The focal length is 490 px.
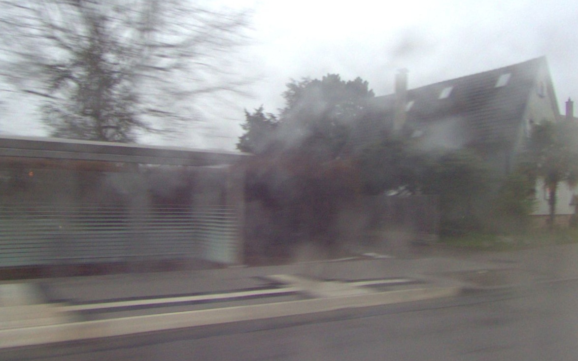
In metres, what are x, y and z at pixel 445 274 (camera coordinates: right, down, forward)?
(3.40, 1.99, 11.02)

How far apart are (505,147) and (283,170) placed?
17282mm

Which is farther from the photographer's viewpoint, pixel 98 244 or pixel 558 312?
pixel 98 244

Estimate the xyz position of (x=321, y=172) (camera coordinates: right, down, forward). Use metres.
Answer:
(0.95, -0.22, 14.78)

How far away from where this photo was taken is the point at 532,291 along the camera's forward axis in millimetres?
9463

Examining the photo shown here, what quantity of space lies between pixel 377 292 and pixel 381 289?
0.11 m

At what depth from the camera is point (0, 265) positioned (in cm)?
910

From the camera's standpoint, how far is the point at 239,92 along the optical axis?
12.5 m

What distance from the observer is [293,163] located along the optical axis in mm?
14156

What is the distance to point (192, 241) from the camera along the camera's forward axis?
34.0ft

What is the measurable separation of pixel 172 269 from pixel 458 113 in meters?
18.7

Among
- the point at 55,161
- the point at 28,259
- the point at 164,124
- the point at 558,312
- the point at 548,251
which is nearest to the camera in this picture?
the point at 558,312

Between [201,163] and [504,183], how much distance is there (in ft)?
57.8

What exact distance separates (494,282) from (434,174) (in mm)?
9564

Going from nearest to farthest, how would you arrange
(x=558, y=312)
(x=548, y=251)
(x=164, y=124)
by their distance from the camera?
1. (x=558, y=312)
2. (x=164, y=124)
3. (x=548, y=251)

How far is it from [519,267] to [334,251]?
484 centimetres

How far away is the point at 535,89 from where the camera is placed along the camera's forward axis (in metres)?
29.2

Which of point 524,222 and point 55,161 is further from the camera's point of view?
point 524,222

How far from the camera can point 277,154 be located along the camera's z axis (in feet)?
45.1

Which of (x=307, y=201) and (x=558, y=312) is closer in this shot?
(x=558, y=312)

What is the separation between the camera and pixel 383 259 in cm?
1316

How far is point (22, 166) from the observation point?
376 inches

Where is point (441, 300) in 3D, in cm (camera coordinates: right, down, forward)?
(275, 210, 915)
